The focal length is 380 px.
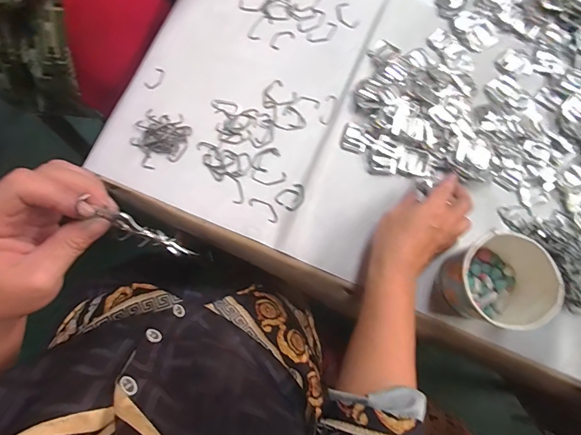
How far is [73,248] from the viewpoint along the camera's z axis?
0.760 ft

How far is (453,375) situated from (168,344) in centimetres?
119.9

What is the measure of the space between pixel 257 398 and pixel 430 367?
1.245 m

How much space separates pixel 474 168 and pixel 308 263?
227mm

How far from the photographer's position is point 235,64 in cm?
49.3

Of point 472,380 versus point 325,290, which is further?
point 472,380

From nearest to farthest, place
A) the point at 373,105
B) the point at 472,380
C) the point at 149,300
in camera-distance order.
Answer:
the point at 149,300 < the point at 373,105 < the point at 472,380

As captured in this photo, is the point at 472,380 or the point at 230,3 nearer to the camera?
the point at 230,3

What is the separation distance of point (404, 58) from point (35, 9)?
503 mm

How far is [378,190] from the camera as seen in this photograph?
18.56 inches

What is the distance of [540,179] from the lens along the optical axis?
48.4 centimetres

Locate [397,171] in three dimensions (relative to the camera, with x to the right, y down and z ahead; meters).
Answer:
(0.130, -0.057, 0.476)

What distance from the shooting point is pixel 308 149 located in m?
0.470

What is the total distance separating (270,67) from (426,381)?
1224 millimetres

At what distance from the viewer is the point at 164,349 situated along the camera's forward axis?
0.298 m

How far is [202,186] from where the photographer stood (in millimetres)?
454

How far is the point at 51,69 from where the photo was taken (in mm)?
547

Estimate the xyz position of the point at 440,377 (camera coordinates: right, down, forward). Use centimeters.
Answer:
(49.2, 52.8, 129.3)

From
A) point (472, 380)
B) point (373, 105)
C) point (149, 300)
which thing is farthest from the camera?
point (472, 380)

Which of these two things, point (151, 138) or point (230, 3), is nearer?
point (151, 138)

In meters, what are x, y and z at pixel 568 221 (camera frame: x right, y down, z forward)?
(0.328, 0.005, 0.477)

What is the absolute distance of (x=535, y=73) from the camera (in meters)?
0.518

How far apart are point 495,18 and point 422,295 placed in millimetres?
391
